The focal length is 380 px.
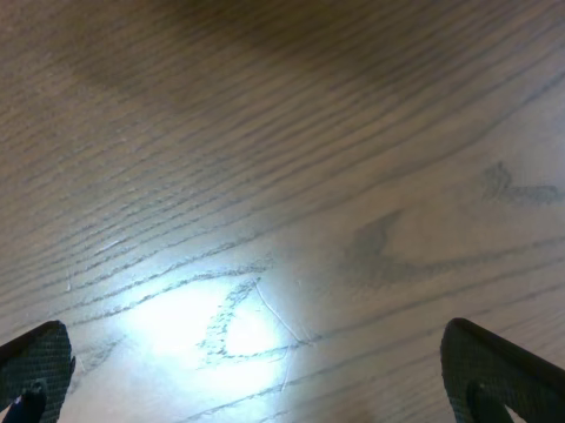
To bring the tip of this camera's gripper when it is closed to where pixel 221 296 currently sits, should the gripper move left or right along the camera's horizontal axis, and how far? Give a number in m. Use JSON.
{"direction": "left", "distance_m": 0.023}

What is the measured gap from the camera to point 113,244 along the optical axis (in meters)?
0.180

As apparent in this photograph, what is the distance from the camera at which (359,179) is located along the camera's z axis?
19.0 cm

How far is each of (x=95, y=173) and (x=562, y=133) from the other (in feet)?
0.744

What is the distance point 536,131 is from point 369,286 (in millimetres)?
112

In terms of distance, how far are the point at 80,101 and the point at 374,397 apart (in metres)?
0.221

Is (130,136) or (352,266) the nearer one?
(130,136)

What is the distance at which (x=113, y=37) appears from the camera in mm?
156

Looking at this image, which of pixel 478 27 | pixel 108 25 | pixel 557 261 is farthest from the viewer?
pixel 557 261

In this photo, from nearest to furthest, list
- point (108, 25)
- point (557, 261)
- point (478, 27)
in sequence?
1. point (108, 25)
2. point (478, 27)
3. point (557, 261)

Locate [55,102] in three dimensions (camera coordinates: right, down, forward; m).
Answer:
(-0.100, -0.048, 0.159)

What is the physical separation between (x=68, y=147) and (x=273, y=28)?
4.16 inches

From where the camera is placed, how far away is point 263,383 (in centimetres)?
21.3

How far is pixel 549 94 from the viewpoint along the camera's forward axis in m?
0.193

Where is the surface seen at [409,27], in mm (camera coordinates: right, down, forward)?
(56, -82, 174)

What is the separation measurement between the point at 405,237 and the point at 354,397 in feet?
0.325

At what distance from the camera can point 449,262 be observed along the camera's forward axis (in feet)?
0.686

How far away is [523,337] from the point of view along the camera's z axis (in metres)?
0.229

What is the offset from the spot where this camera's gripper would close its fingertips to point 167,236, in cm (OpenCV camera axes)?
(-4.8, -2.2, 8.8)

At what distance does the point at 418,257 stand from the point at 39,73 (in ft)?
0.659

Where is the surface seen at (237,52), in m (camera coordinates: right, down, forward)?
(-0.020, -0.070, 0.166)

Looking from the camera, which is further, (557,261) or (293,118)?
(557,261)

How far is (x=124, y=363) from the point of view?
19.8 centimetres

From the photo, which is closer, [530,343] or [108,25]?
[108,25]

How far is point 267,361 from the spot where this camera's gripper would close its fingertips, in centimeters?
12.4

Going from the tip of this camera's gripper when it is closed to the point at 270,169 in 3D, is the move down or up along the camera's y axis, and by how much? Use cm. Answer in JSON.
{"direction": "up", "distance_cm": 5.4}

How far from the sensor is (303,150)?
18.2cm
